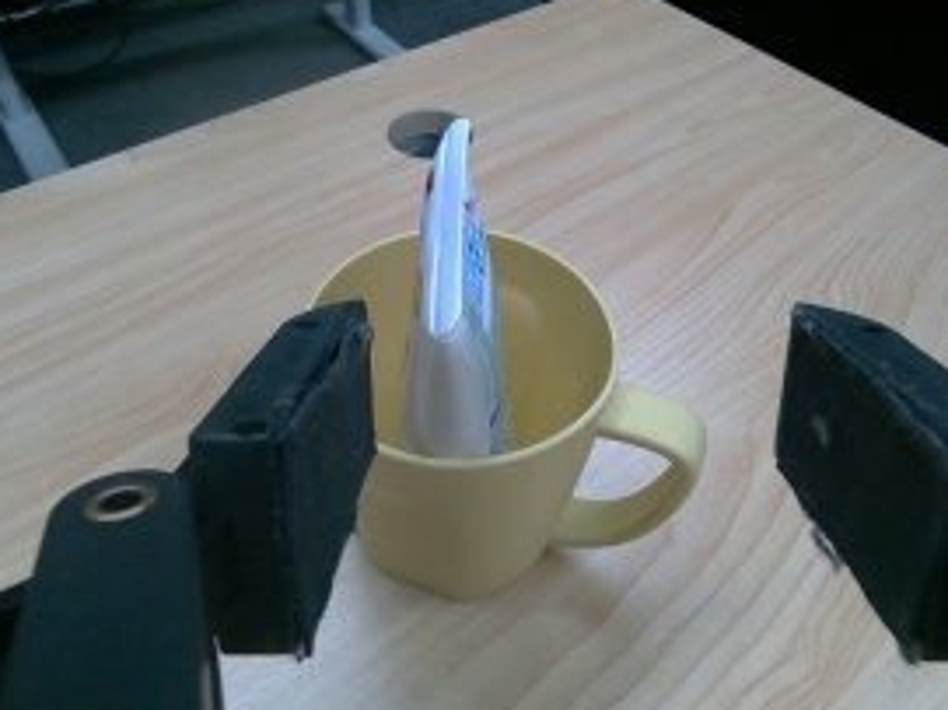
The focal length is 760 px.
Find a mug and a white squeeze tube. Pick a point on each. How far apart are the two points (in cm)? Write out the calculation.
Mug: at (470, 529), depth ≈ 21.1 cm
White squeeze tube: at (453, 323), depth ≈ 13.4 cm
Difference across the image ≈ 5.8 cm
Depth difference = 21.1 - 13.4 = 7.7 cm
Straight-line distance = sqrt(difference across the image^2 + depth difference^2) = sqrt(5.8^2 + 7.7^2) = 9.6 cm
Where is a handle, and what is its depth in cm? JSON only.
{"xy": [687, 452], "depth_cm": 20.1}
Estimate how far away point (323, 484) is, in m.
0.080
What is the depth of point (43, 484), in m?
0.279
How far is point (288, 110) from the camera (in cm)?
45.0
